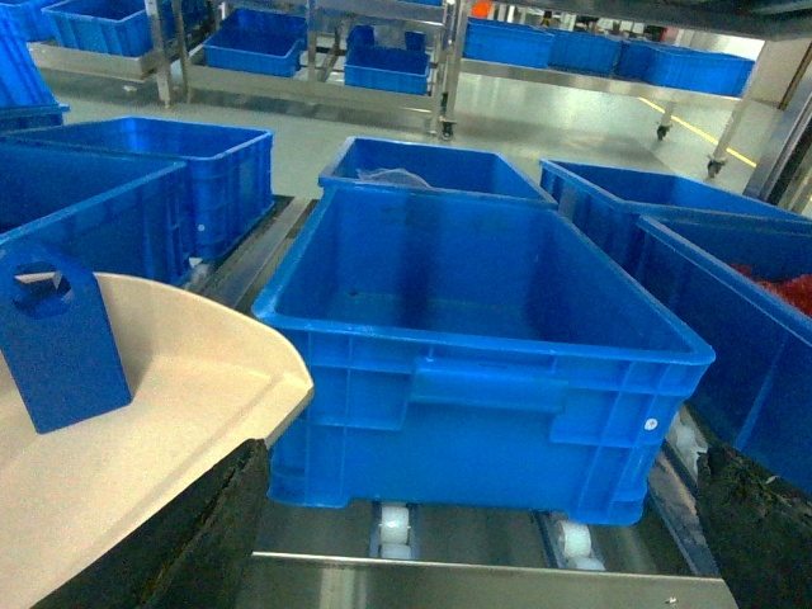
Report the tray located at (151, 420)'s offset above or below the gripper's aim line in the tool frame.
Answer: It's 11.9 cm down in the gripper's frame.
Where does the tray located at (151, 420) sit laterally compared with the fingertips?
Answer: Roughly 15.6 cm left.
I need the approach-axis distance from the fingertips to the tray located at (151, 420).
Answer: That'd be 13.1 cm.
